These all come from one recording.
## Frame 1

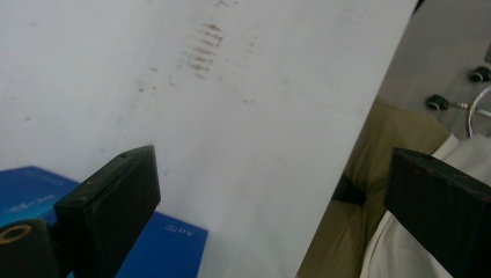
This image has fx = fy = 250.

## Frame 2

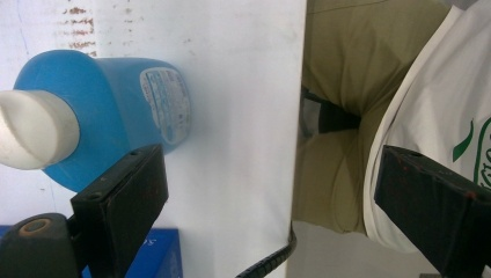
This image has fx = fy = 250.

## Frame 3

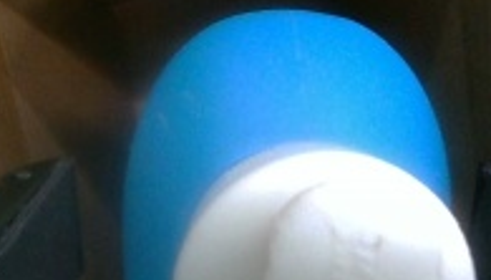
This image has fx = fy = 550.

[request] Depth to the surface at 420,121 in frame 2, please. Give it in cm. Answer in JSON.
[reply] {"answer_cm": 30.7}
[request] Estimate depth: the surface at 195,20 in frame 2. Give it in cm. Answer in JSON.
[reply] {"answer_cm": 26.2}
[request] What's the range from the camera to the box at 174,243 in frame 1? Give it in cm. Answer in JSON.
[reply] {"answer_cm": 27.9}
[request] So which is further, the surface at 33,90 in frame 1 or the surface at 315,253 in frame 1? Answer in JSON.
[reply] {"answer": "surface at 315,253 in frame 1"}
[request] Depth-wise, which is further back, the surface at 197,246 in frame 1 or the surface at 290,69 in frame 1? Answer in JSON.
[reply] {"answer": "surface at 290,69 in frame 1"}
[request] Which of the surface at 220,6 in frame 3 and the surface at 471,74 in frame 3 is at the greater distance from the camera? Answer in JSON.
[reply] {"answer": "surface at 220,6 in frame 3"}
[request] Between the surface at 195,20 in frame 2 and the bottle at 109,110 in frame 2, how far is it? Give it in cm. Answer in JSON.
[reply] {"answer_cm": 17.8}
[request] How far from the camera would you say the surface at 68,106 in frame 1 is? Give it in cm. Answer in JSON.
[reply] {"answer_cm": 32.3}
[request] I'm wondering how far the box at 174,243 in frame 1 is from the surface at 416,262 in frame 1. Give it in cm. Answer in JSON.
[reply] {"answer_cm": 35.3}
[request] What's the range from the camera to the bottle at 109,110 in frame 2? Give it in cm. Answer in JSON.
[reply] {"answer_cm": 12.3}
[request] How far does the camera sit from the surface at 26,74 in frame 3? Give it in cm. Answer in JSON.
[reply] {"answer_cm": 12.5}
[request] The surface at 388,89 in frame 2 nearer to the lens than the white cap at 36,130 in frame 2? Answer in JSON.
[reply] {"answer": false}
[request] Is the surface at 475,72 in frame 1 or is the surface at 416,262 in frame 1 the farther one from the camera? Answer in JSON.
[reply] {"answer": "surface at 475,72 in frame 1"}
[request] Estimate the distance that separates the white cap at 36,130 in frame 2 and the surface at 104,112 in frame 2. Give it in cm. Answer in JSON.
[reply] {"answer_cm": 3.0}
